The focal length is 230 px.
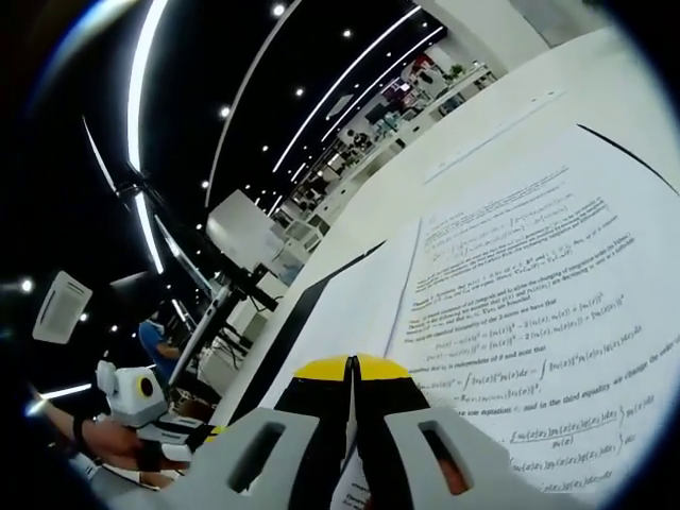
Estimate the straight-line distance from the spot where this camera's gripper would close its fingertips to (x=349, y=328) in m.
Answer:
0.076

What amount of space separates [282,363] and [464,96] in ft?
16.560

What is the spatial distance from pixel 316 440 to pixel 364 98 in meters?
6.861

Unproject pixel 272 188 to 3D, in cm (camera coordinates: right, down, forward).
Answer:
(-195.2, -183.8, 534.9)

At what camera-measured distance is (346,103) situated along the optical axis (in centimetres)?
514.3

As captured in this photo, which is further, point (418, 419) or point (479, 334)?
point (479, 334)

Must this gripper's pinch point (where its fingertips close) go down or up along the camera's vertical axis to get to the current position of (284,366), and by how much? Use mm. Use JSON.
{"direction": "down", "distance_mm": 77}

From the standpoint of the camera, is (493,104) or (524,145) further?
(493,104)

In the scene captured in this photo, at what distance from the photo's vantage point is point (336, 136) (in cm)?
543.2

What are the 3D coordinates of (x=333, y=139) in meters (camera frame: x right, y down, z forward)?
(-0.415, -3.258, 5.461)

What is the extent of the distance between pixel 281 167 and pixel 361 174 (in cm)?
347.4

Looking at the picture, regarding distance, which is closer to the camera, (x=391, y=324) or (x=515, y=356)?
(x=515, y=356)

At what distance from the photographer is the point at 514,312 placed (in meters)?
0.080

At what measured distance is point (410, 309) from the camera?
0.148m

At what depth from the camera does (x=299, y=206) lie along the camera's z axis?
5.161 metres

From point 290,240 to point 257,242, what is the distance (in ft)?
4.067

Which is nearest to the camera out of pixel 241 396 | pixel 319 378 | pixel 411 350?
pixel 319 378

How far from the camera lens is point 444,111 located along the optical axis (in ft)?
10.800

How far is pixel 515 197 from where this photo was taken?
4.95 inches

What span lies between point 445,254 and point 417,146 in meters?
0.685

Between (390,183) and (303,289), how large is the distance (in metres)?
0.342

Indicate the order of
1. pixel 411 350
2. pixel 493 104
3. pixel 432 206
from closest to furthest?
pixel 411 350 → pixel 432 206 → pixel 493 104

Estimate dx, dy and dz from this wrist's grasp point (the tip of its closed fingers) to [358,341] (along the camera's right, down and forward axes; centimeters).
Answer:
(0.4, 0.4, 4.6)

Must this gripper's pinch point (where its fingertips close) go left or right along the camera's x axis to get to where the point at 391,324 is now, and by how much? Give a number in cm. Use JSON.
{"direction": "right", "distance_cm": 2.7}

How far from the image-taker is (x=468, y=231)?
152 millimetres

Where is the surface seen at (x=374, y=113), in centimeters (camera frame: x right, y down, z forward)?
(65.1, -366.7, 472.3)

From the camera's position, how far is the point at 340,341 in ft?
0.642
